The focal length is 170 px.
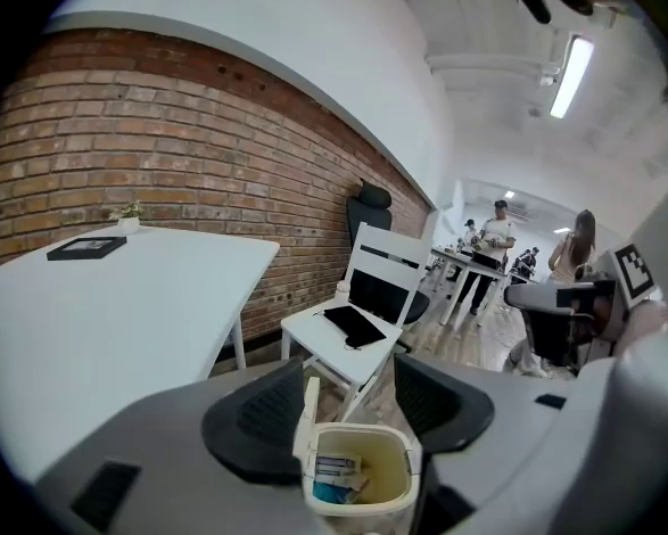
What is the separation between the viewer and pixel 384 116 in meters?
0.890

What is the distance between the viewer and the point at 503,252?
164.1cm

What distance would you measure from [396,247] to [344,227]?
1.880 feet

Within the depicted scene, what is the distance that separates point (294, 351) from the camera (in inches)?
39.58

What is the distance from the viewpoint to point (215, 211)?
0.608 m

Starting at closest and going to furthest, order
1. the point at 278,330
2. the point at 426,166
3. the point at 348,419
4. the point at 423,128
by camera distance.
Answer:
the point at 348,419, the point at 278,330, the point at 423,128, the point at 426,166

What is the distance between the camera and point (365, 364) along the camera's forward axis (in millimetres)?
500

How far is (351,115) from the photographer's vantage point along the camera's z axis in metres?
0.737

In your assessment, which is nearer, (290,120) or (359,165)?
(290,120)

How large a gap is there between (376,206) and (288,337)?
1016mm

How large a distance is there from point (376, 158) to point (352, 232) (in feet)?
2.281

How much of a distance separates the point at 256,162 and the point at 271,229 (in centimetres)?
31.7

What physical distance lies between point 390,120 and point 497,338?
8.220ft

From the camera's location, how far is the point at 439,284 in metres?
2.890

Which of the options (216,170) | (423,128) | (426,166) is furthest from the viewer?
(426,166)

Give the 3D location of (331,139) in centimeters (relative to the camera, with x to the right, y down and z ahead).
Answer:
(-2.3, -74.0, 86.3)

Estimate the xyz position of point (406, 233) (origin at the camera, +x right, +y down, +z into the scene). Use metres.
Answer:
(0.996, -0.467, 2.214)

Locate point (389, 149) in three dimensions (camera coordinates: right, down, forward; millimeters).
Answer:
(389, -855, 1060)

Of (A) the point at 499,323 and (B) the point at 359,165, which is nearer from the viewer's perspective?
(B) the point at 359,165

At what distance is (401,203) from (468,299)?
7.496 ft

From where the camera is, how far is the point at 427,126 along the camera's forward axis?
1.352m

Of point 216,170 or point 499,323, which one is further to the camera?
point 499,323

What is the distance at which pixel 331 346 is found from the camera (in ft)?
1.826
